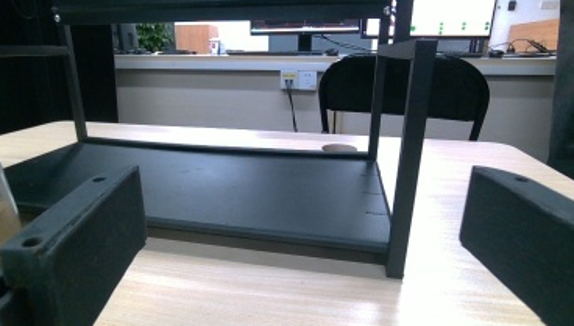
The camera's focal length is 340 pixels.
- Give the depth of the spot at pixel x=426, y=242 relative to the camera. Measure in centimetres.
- about 27.0 cm
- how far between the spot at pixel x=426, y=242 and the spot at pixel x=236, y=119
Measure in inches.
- about 59.4 in
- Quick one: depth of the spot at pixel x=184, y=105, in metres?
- about 1.723 m
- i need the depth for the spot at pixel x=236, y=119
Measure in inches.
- about 67.2 in
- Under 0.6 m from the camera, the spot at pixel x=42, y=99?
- no
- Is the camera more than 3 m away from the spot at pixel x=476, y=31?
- no
